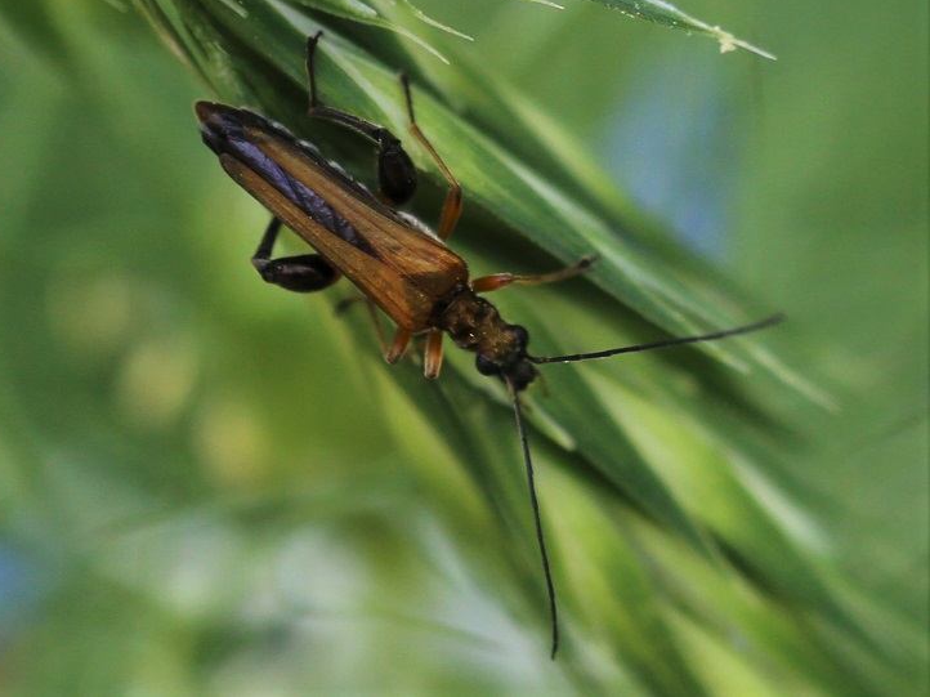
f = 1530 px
Tell me the distance from the viewpoint to the beetle. Use a full sentence.
=> From the lens, the beetle is about 3.7cm away.
